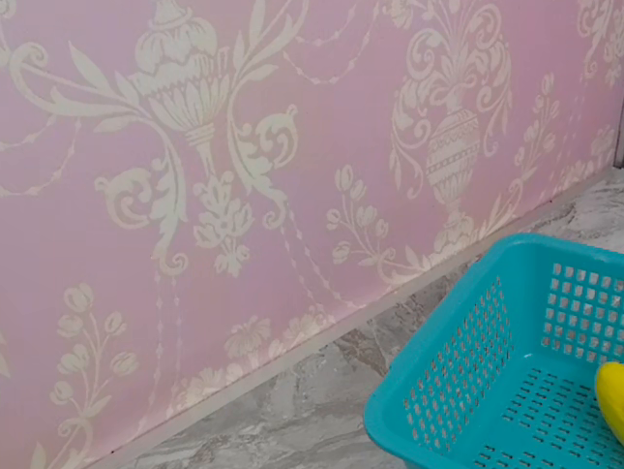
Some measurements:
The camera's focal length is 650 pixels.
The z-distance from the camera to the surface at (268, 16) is 56.2 centimeters.
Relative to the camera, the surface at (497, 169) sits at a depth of 79.7 centimeters.
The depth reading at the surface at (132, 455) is 58.6 centimeters.
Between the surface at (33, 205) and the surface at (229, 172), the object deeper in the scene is the surface at (229, 172).
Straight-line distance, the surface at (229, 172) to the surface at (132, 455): 25.4 centimeters.
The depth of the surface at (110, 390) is 59.5 centimeters.
